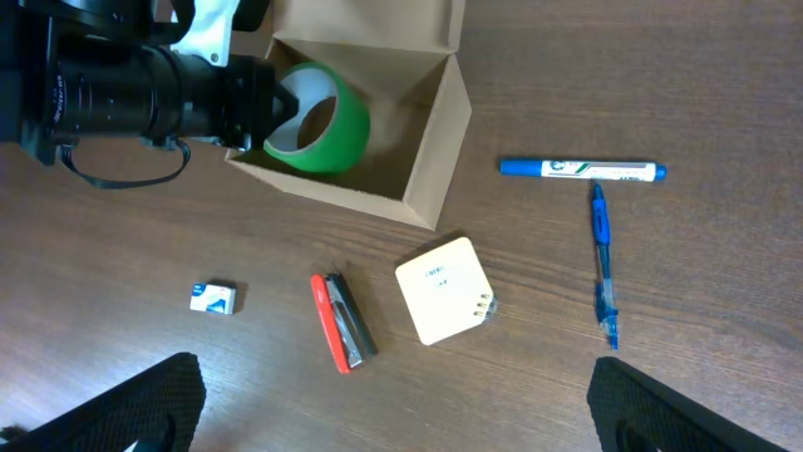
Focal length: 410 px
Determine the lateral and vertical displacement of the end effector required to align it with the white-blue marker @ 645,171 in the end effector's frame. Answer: 212 millimeters right, 31 millimeters down
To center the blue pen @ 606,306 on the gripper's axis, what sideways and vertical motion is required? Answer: 175 millimeters right, 134 millimeters down
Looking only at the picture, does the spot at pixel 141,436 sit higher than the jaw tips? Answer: no
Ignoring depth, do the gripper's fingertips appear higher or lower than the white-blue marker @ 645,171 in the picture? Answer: lower
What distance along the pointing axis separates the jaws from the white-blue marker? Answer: 266 millimeters
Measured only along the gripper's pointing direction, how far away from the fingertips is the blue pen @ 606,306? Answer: 212 millimeters
